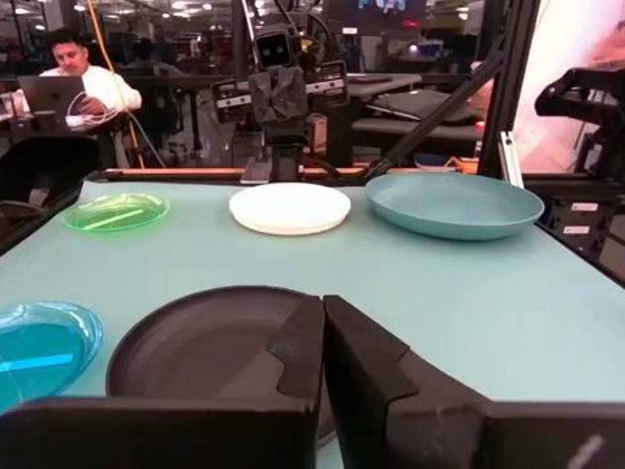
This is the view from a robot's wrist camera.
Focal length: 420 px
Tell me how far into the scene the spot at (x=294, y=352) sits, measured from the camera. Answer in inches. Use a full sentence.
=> The spot at (x=294, y=352) sits 2.9 inches from the camera.
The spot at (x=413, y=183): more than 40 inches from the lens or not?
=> No
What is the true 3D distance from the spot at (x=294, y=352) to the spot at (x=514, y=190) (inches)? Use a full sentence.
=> Taking depth into account, the spot at (x=294, y=352) and the spot at (x=514, y=190) are 27.7 inches apart.
